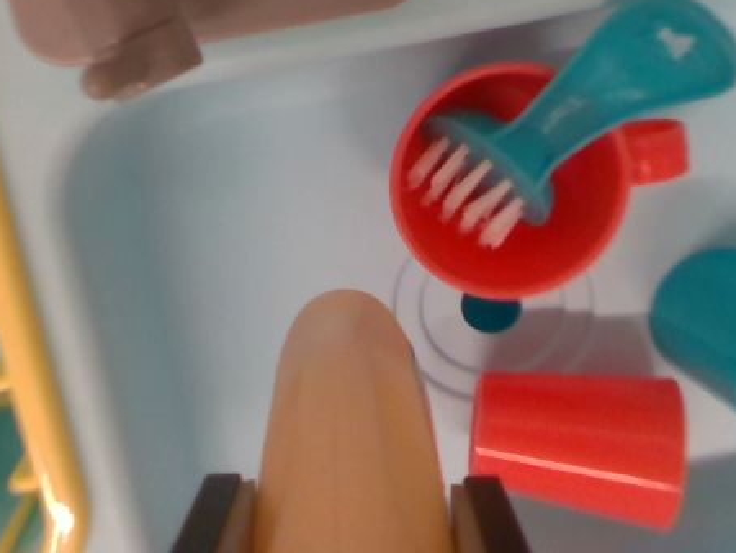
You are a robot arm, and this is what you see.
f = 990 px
I need the width of the red cup near [581, 442]. (in cm) 3.5 centimeters
Report the longest visible dimension of the red cup near [581, 442]. (in cm) 5.5 centimeters
In this picture, how far from the camera is the red cup near [581, 442]? (in cm) 26.5 centimeters
